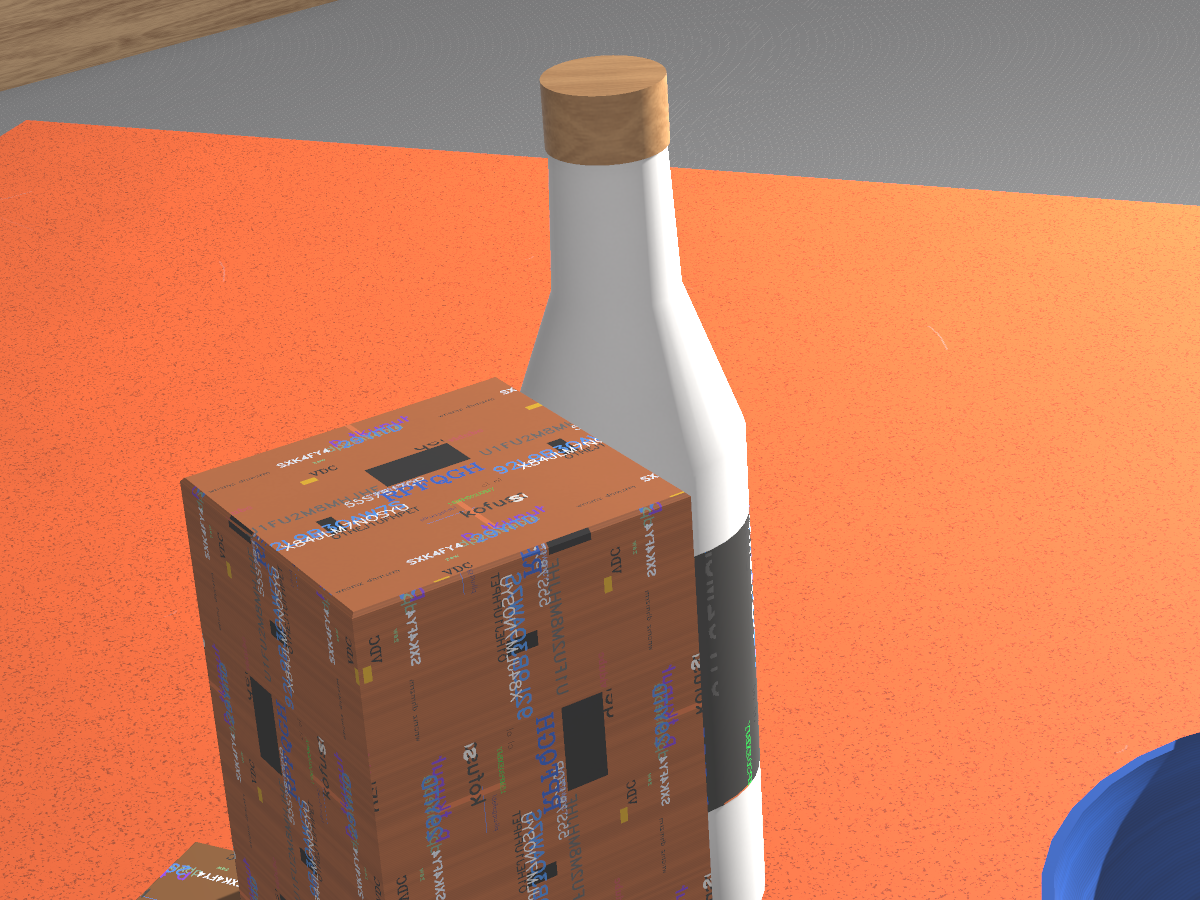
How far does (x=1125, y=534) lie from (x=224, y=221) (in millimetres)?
482

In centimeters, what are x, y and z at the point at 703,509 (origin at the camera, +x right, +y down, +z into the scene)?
(2.5, 1.5, 67.0)

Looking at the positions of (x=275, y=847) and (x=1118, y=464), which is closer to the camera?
(x=275, y=847)

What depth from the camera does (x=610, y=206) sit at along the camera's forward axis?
0.65 m

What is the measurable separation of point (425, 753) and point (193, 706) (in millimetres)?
360

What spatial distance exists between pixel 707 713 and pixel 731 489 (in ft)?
0.20

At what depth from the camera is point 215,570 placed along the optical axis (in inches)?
20.99

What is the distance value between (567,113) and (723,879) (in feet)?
0.69

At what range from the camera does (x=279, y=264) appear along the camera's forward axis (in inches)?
46.19

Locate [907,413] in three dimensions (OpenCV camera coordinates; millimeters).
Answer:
(113, -13, 1003)

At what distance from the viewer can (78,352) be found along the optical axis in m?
1.10

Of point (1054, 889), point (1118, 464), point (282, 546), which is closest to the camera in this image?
point (282, 546)

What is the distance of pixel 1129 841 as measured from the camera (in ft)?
2.26

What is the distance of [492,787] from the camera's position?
0.51m

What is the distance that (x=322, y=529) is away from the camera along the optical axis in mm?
511

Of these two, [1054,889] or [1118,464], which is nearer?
[1054,889]

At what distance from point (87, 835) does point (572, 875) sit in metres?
0.29

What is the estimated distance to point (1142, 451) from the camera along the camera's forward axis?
0.96m

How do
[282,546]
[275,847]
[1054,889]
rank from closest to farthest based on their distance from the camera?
[282,546] < [275,847] < [1054,889]

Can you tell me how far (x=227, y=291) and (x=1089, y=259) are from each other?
14.09 inches

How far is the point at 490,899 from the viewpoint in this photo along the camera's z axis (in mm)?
523

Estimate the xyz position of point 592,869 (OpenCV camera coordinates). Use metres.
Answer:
(-0.001, 0.082, 0.535)

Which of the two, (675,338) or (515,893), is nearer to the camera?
(515,893)
